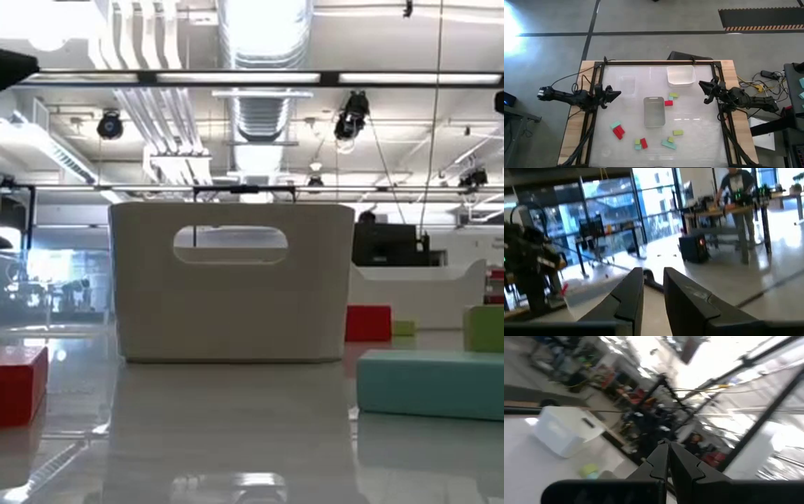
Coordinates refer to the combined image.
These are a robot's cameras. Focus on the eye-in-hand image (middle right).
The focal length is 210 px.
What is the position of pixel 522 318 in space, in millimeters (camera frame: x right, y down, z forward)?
(-419, 212, 652)

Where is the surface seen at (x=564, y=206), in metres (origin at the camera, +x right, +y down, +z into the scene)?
(-1.794, -0.905, 4.090)

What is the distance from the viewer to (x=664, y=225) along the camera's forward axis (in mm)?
5154

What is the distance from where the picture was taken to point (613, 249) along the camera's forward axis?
457.5 centimetres

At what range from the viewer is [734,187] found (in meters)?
3.234

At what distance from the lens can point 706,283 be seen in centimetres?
278.8

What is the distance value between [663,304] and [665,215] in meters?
4.669

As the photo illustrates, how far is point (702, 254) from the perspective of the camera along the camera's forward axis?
11.892ft

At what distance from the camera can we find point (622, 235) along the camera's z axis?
467.7 centimetres

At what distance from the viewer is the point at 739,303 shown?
2.162 m

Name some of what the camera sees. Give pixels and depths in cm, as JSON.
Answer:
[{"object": "person", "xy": [736, 182], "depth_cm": 320.8}]

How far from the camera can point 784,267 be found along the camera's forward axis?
9.266ft

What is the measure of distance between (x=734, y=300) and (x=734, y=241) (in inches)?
61.33

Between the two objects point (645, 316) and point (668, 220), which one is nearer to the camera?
point (645, 316)

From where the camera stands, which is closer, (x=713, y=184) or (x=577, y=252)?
(x=577, y=252)

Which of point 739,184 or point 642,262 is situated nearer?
point 739,184

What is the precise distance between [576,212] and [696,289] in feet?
14.791

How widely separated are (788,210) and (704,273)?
3449 mm
